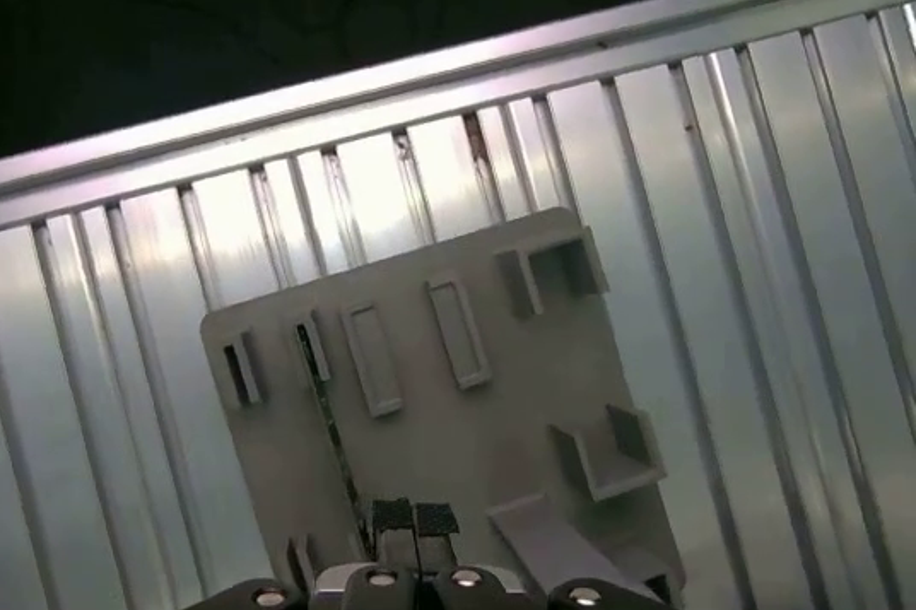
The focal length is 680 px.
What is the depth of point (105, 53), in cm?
117.3
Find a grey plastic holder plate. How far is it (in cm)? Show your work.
Pixel: (469, 371)
Opposite edges: (254, 505), (627, 392)
Size in pixels = sqrt((627 - 254)**2 + (505 - 392)**2) = 390 px
Physical size ~ 20.5 cm
Distance from the camera = focal length * physical size / size in pixels = 680 * 20.5 / 390 = 35.7 cm
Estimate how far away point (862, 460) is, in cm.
36.9
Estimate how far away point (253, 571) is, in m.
0.353
